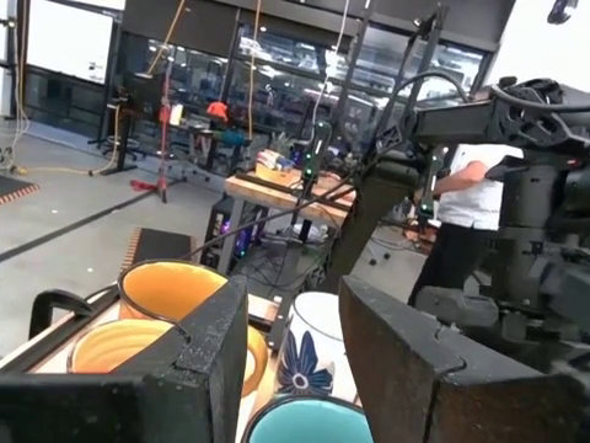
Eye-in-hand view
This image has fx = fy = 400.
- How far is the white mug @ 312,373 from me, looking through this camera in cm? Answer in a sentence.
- From the look of it, the white mug @ 312,373 is 33.0 cm from the camera.
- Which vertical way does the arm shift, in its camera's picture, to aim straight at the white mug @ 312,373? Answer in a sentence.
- In image space, the end effector points at the white mug @ 312,373 after moving down.
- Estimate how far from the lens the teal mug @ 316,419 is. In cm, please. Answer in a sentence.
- The estimated depth of the teal mug @ 316,419 from the camera is 25.5 cm.
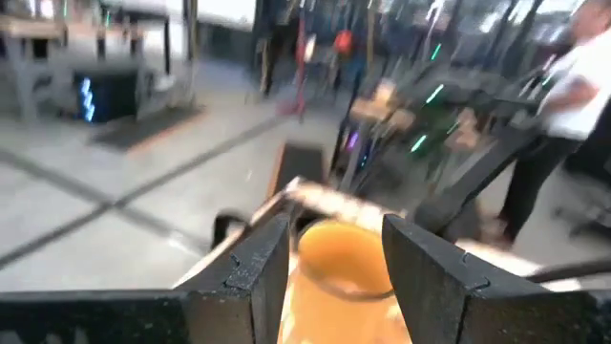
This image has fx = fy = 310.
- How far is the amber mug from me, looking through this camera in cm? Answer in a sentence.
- From the look of it, the amber mug is 25.4 cm from the camera.
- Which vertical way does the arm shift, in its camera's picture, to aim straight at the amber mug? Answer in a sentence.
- In image space, the end effector points at the amber mug after moving down.
